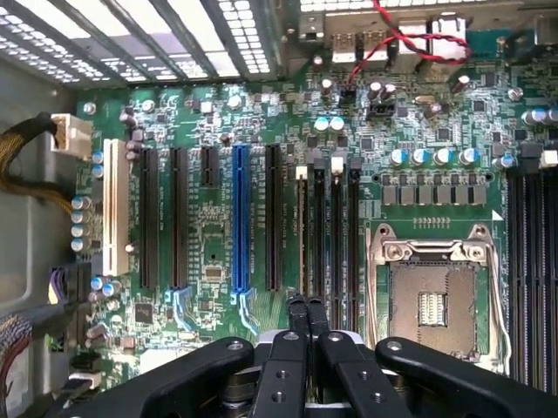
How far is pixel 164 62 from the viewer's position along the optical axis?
195 mm

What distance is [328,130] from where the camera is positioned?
8.34 inches

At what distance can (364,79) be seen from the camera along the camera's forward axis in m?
0.211

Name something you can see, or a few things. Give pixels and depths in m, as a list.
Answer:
- empty processor socket (433, 296): 0.204 m
- green motherboard (218, 235): 0.220 m

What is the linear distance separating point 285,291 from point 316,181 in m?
0.071

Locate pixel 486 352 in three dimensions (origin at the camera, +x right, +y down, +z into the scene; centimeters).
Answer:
(12.3, 8.2, 20.0)

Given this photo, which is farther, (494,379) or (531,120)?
(531,120)

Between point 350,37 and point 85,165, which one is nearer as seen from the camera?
point 350,37

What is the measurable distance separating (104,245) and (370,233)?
16.5cm

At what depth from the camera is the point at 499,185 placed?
7.97 inches

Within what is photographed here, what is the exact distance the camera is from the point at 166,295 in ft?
0.681

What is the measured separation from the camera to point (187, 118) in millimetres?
224

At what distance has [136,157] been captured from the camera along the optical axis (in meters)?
0.217

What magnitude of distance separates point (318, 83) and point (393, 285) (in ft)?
0.436

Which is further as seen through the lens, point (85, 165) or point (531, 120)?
point (85, 165)

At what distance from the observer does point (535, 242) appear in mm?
196

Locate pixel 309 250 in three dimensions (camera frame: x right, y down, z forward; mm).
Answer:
(19, 23, 211)

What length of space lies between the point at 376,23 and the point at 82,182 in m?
0.208
